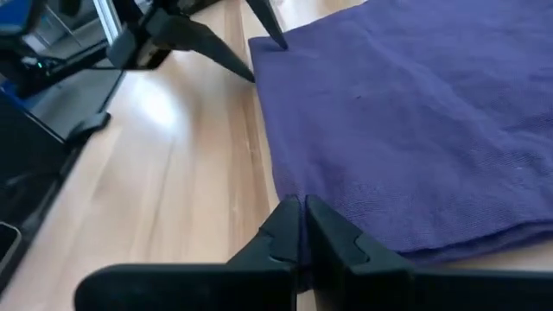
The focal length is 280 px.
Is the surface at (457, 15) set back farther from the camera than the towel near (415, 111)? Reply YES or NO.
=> YES
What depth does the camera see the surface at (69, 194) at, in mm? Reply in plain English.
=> From the lens, the surface at (69, 194) is about 222mm away.
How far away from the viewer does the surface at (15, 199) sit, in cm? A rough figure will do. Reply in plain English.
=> The surface at (15, 199) has a depth from the camera of 20cm.
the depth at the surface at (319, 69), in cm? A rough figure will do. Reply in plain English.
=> Seen from the camera, the surface at (319, 69) lies at a depth of 19cm.
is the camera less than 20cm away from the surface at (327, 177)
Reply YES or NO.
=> YES
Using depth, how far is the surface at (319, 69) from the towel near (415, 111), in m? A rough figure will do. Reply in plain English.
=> The distance of the surface at (319, 69) from the towel near (415, 111) is about 0.08m.
